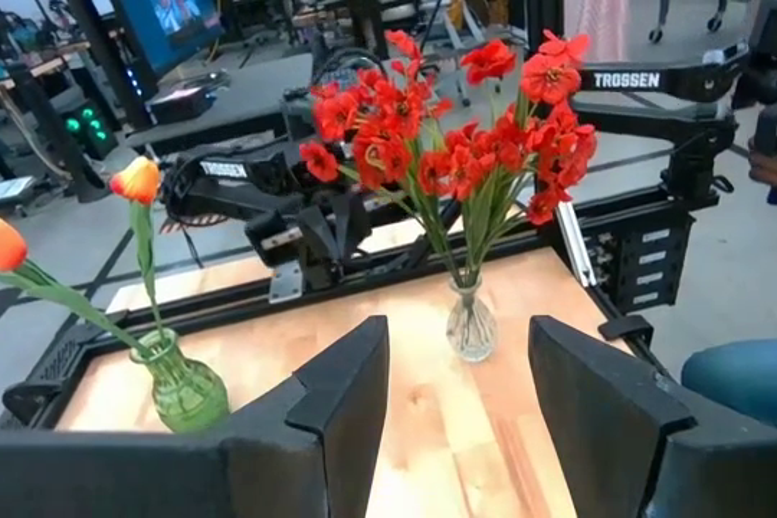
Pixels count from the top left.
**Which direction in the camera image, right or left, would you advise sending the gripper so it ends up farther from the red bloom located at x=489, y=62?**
Left.

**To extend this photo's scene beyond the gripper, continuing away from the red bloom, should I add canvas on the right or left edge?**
Left.

